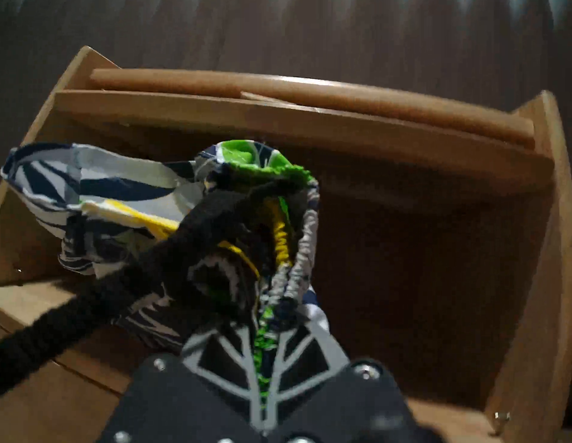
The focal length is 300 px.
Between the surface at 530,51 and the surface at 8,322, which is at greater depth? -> The surface at 530,51 is the farther one.
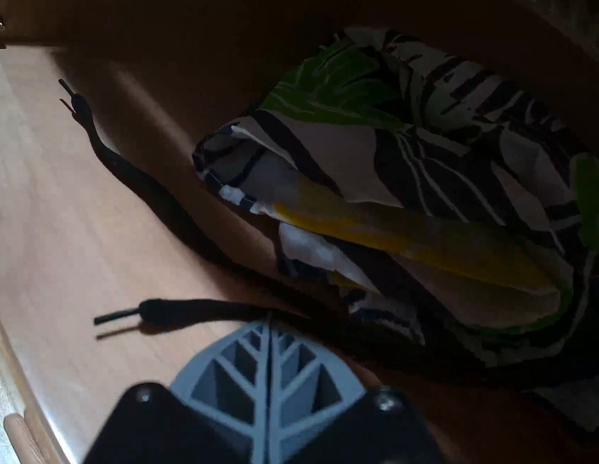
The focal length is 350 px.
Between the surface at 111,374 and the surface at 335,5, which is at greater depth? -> The surface at 335,5 is the farther one.
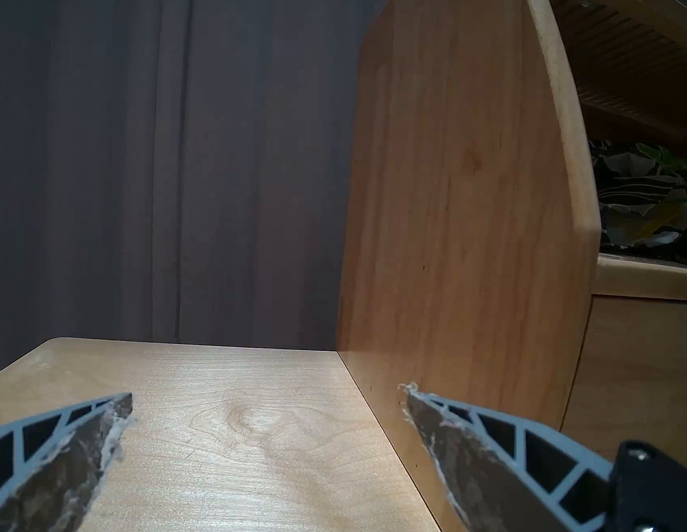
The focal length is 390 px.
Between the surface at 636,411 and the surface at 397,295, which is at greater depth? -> The surface at 397,295 is the farther one.
